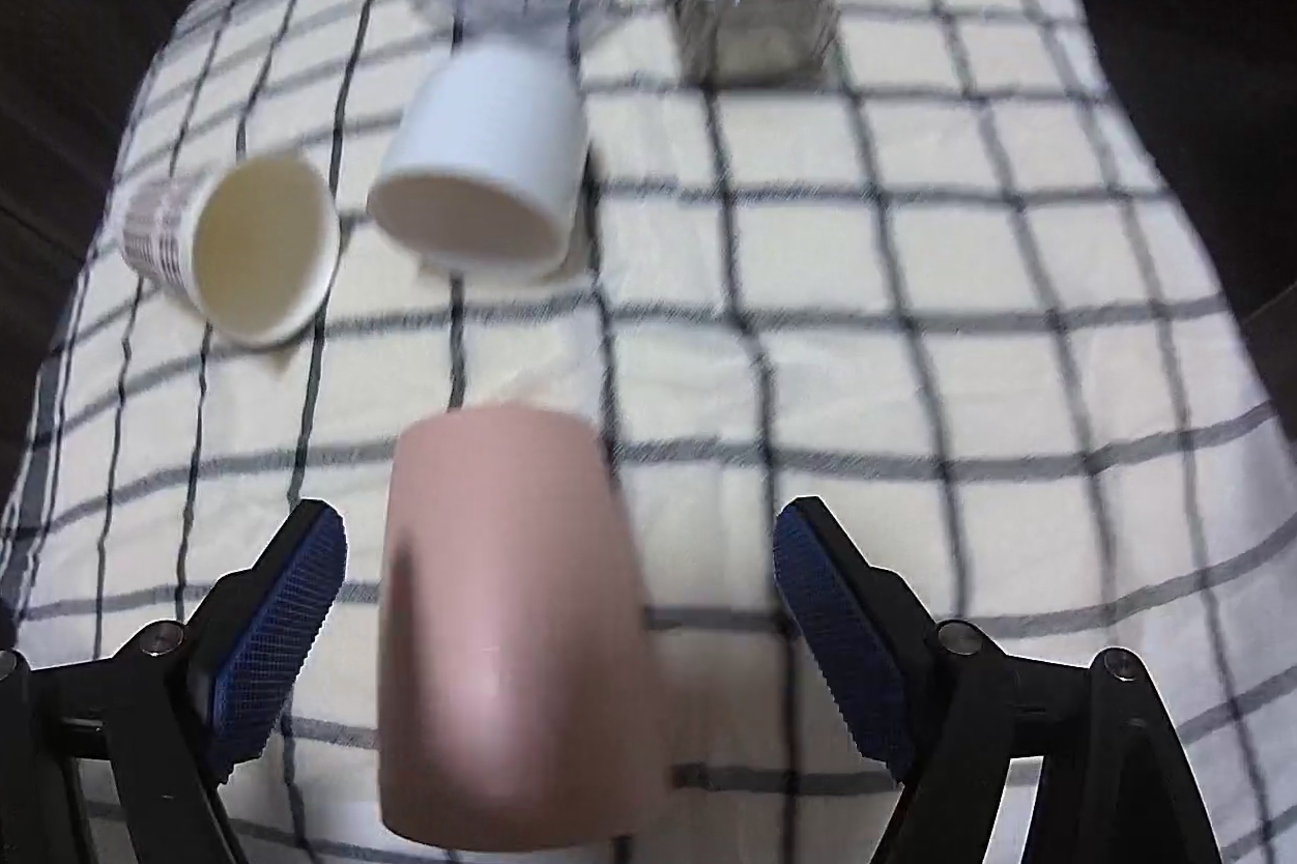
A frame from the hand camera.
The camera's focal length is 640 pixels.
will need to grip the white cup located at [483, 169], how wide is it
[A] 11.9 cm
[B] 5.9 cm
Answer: B
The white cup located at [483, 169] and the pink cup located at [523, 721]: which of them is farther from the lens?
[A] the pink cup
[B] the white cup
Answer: B
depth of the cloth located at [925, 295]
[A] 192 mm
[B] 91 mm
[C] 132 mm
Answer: A
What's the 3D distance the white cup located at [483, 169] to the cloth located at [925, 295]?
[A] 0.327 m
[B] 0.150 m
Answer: B
